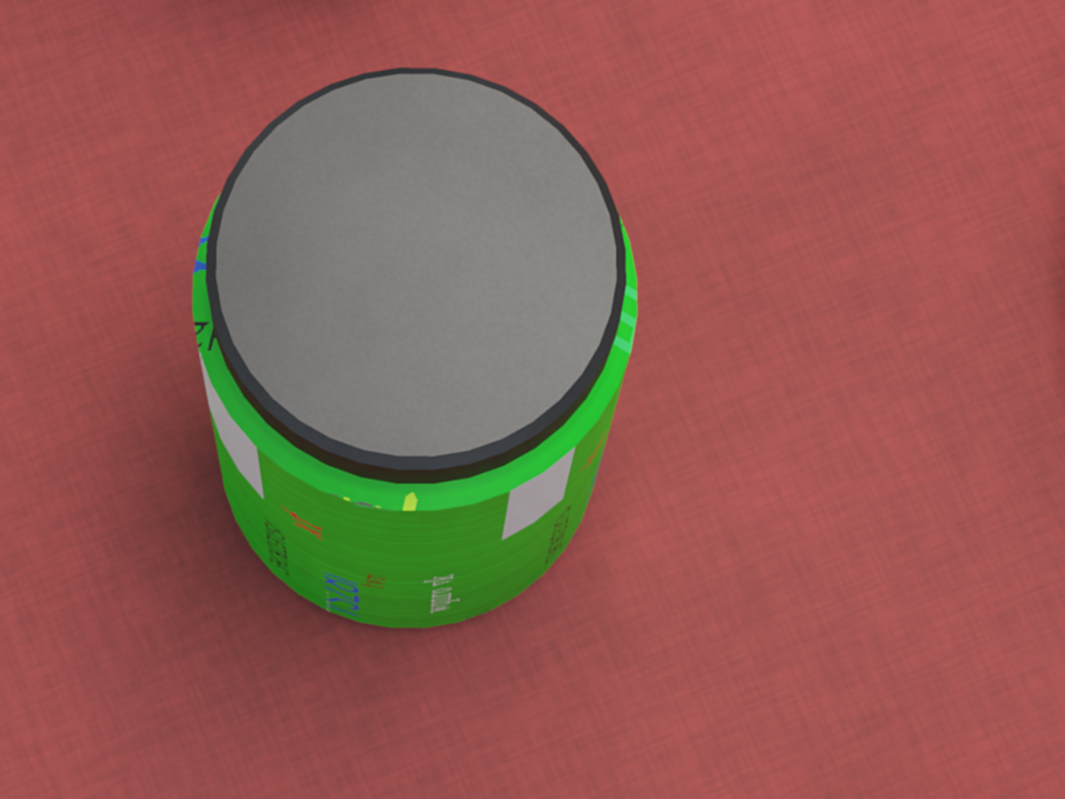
1. Distance of the jar from the lens? [metres] Digits only.
0.598
2. need width of the jar
[metres] Digits only.
0.082
